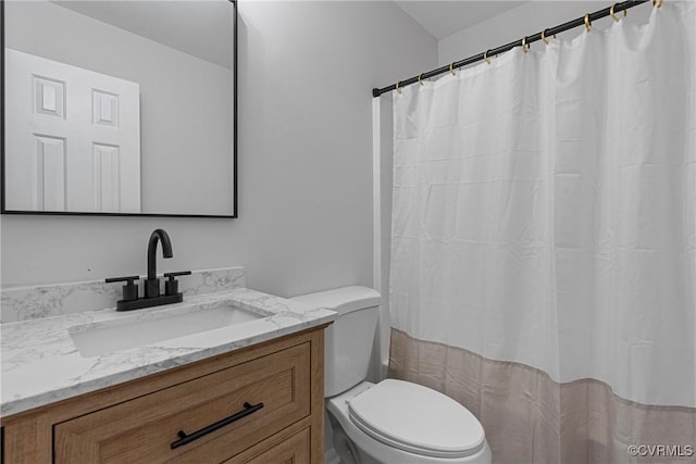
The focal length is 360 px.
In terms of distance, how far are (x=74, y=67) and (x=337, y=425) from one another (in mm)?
1642

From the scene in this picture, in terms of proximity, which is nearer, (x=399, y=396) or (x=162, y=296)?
(x=162, y=296)

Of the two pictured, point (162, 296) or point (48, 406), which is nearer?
point (48, 406)

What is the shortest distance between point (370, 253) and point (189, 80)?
3.85 ft

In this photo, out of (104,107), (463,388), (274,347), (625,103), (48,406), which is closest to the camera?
(48,406)

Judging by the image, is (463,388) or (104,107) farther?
(463,388)

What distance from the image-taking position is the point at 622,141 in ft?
4.09

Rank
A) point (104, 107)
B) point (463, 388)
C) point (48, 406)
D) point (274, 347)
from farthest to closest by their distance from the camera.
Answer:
point (463, 388) → point (104, 107) → point (274, 347) → point (48, 406)

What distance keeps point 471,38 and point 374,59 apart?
0.73m

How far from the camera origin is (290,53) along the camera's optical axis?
1524 millimetres

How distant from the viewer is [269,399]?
88cm

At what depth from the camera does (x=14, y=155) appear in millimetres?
914

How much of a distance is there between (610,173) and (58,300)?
1793 mm

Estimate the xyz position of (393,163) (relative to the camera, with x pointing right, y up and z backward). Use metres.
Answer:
(0.25, 0.37, -1.96)

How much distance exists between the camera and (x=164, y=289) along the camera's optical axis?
113 centimetres

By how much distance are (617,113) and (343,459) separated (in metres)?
1.80

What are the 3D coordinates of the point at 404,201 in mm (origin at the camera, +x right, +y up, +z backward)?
(292, 159, -1868)

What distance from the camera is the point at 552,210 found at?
1.38 m

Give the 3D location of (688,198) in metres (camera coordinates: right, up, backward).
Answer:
(1.08, 0.11, -1.14)

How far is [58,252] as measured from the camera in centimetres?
98

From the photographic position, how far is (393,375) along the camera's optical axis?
1938 millimetres

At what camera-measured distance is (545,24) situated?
6.28ft

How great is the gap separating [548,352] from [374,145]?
127cm
